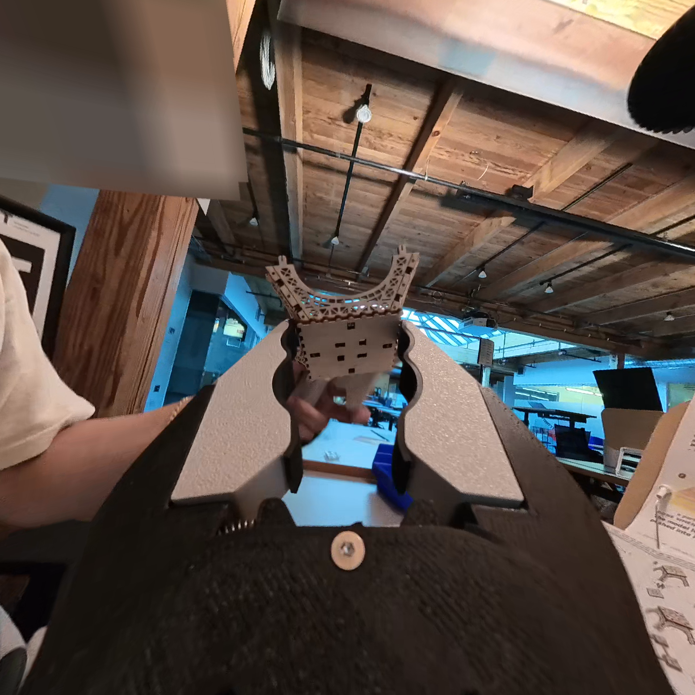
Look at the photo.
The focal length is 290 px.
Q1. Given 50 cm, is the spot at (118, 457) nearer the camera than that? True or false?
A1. True.

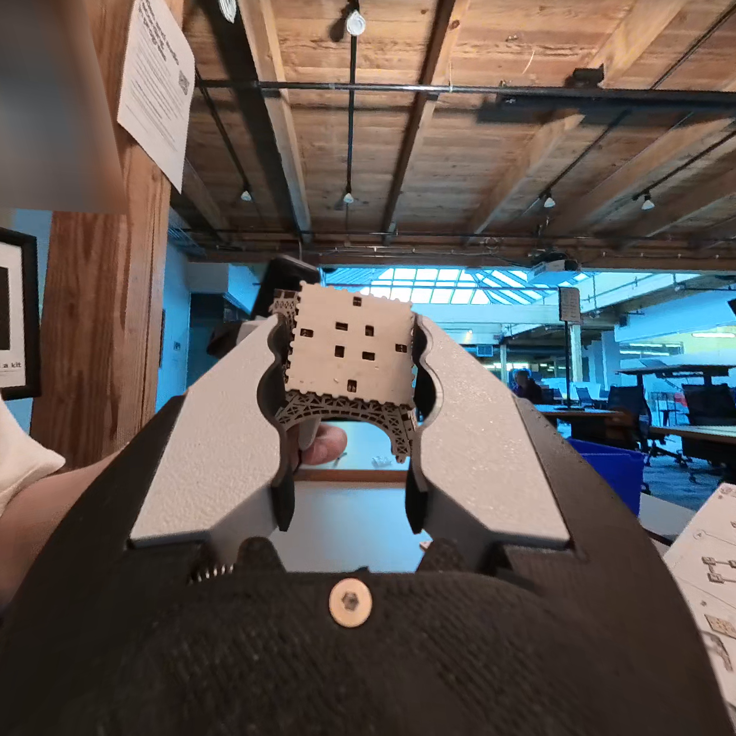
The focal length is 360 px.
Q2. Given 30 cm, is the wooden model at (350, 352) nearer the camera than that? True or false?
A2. True.

